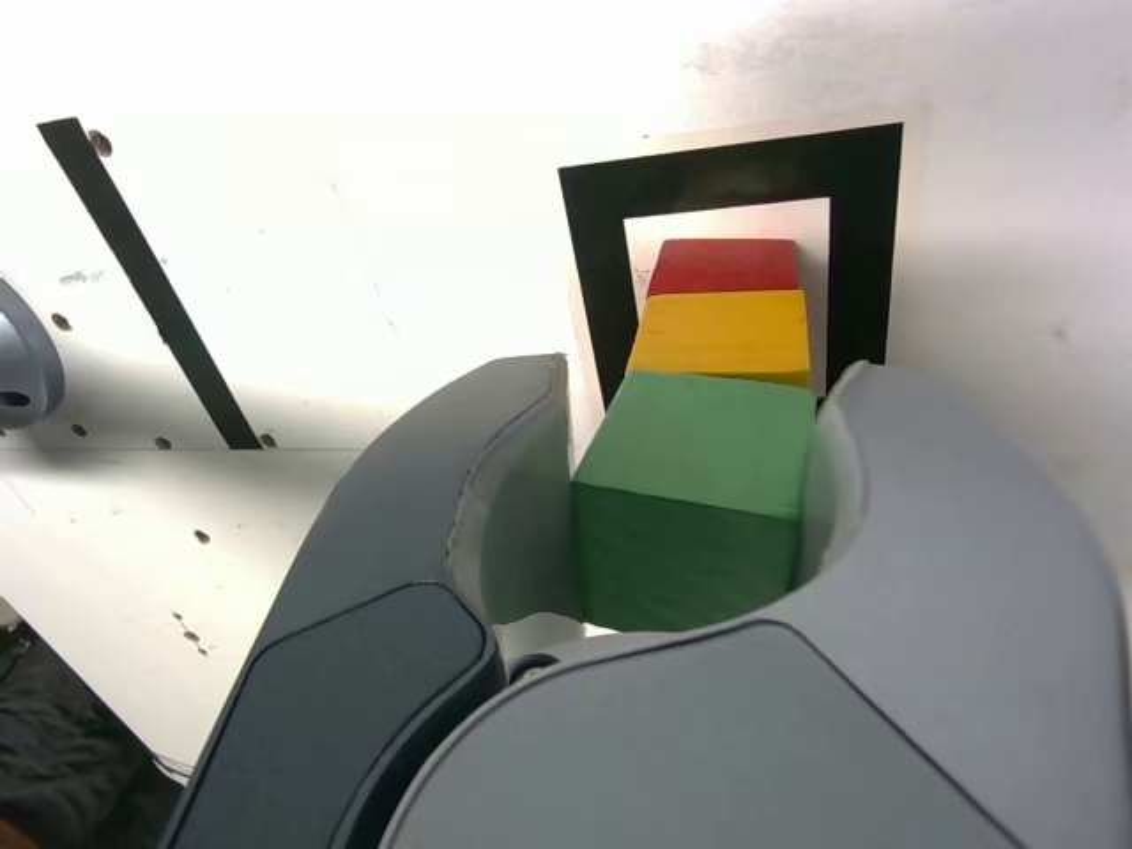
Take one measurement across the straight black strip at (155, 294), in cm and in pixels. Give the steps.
True size ≈ 14.9 cm
Opposite edges: (55, 121), (245, 448)
Size in pixels = sqrt((245 - 55)^2 + (448 - 121)^2) = 378 px
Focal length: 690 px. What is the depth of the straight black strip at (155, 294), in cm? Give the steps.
Distance from the camera = focal length * true size / size in pixels = 690 * 14.9 / 378 = 27.2 cm
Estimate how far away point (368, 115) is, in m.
0.218
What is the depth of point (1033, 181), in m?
0.184
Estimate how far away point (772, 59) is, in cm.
18.3
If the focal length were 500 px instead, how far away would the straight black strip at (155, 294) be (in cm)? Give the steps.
Distance from the camera = focal length * true size / size in pixels = 500 * 14.9 / 378 = 19.7 cm
